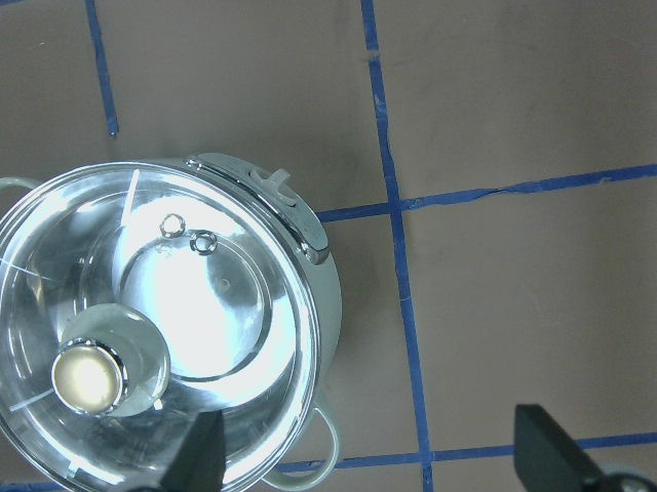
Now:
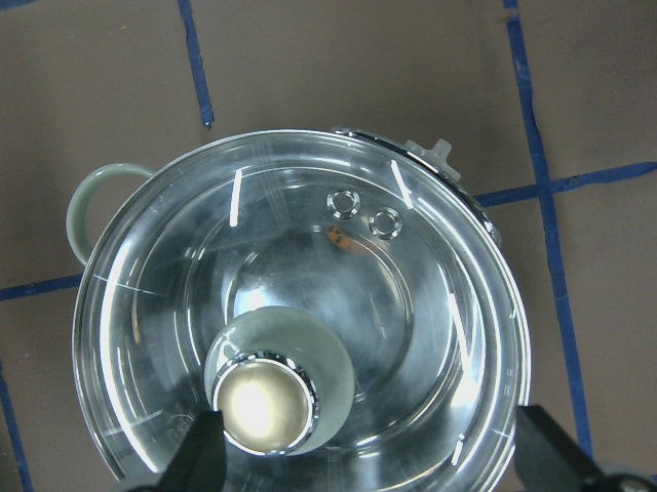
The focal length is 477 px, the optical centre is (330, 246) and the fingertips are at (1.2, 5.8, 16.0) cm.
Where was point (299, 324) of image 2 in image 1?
[130, 319]
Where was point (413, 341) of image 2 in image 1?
[269, 331]
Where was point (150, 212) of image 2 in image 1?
[30, 220]
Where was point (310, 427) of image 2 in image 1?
[121, 397]
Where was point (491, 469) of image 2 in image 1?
[283, 444]
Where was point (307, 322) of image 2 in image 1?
[139, 317]
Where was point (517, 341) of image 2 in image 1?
[312, 340]
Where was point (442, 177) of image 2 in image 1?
[267, 204]
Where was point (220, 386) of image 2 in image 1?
[57, 362]
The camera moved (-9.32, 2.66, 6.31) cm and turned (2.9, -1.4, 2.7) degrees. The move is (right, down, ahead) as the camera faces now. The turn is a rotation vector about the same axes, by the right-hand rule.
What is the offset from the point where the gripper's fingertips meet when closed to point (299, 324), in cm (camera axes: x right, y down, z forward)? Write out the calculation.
Same point in image 1: (130, 319)
Lens distortion: small
Without the rotation = (130, 319) rotated by (-2.9, 1.4, -2.7) degrees = (146, 352)
Parallax in x = 146 − 299 = -153 px
Pixels from centre = 146 − 330 = -184 px
Depth = (focal length × move right − pixels from centre × move ahead) ÷ parallax = (477 × (-9.32) − (-184) × 6.31) ÷ (-153) = (-4445.64 − (-1161.04)) ÷ (-153) = -3284.6 ÷ (-153) = 21.5 cm
Right of the camera = (x − centre x) × depth ÷ focal length = (299 − 330) × 21.5 ÷ 477 = -1.4 cm
Down from the camera = (y − centre y) × depth ÷ focal length = (324 − 246) × 21.5 ÷ 477 = 3.5 cm
Offset = (right, down, depth) − fingertips = (-1.4, 3.5, 21.5) − (1.2, 5.8, 16.0) = (-2.6, -2.3, 5.5) cm
Is that point where the fingertips would close? no
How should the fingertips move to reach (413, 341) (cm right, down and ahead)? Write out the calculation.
Same point in image 1: (269, 331)
Lens distortion: small
Without the rotation = (269, 331) rotated by (-2.9, 1.4, -2.7) degrees = (285, 358)
Parallax in x = 285 − 413 = -128 px
Pixels from centre = 285 − 330 = -45 px
Depth = (focal length × move right − pixels from centre × move ahead) ÷ parallax = (477 × (-9.32) − (-45) × 6.31) ÷ (-128) = (-4445.64 − (-283.95)) ÷ (-128) = -4161.69 ÷ (-128) = 32.5 cm
Right of the camera = (x − centre x) × depth ÷ focal length = (413 − 330) × 32.5 ÷ 477 = 5.7 cm
Down from the camera = (y − centre y) × depth ÷ focal length = (341 − 246) × 32.5 ÷ 477 = 6.5 cm
Offset = (right, down, depth) − fingertips = (5.7, 6.5, 32.5) − (1.2, 5.8, 16.0) = (4.5, 0.7, 16.5) cm
Is that point where the fingertips would close? no
